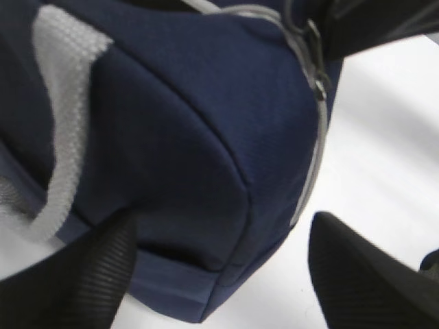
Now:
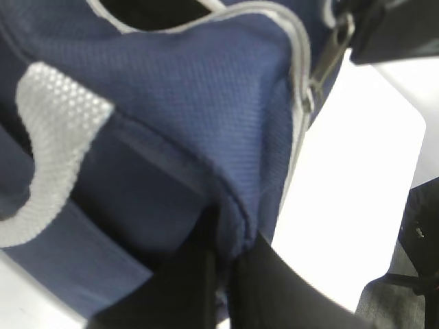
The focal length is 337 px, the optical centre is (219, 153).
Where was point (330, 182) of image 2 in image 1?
[369, 163]
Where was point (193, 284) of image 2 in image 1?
on the gripper
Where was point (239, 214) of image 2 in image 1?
moved
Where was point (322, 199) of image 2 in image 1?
[361, 180]
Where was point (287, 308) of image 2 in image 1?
on the gripper
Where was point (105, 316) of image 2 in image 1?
on the gripper
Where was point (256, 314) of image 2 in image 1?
on the gripper
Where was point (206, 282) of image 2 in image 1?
on the gripper
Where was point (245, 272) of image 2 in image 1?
on the gripper
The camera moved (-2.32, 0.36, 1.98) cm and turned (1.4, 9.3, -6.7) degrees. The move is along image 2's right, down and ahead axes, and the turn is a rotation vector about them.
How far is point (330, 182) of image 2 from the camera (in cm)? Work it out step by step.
Same point in image 1: (369, 163)
Lens distortion: small
Corrected for the turn = (369, 163) rotated by (-1.4, -9.3, 6.7) degrees = (305, 184)
Parallax in x = 305 - 330 = -25 px
Pixels from centre = 305 - 219 = 86 px
Depth = (focal length · move right - pixels from centre · move ahead) / parallax = (337 · (-2.32) - 86 · 1.98) / (-25) = (-781.84 - 170.28) / (-25) = -952.12 / (-25) = 38.1 cm
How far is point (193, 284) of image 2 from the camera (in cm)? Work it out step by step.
Same point in image 1: it moves with the camera, so can't triangulate
Depth by eye ≈ 7.1 cm
